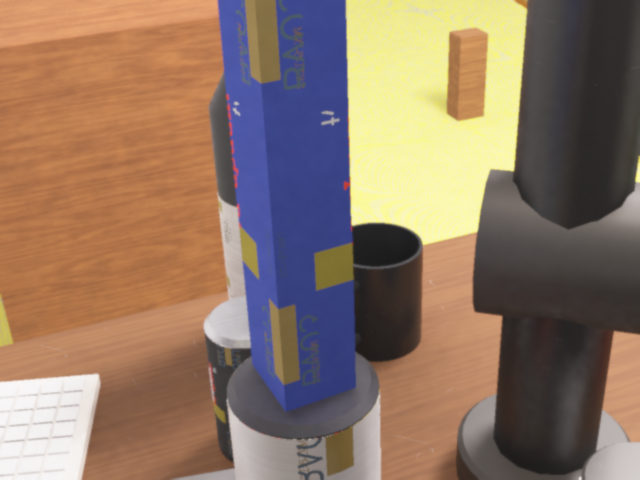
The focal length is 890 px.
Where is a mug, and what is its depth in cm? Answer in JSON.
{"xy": [387, 290], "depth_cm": 76.6}
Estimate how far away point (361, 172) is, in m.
3.099
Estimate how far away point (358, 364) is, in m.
0.437
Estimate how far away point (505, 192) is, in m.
0.552
